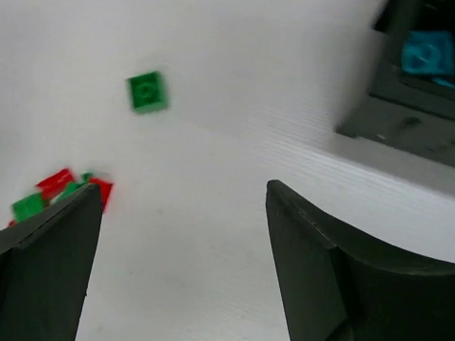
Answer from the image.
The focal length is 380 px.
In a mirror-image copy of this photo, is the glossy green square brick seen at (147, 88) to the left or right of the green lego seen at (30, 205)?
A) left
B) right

A

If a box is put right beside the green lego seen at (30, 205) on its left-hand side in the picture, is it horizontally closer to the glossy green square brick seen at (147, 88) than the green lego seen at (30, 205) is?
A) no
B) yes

A

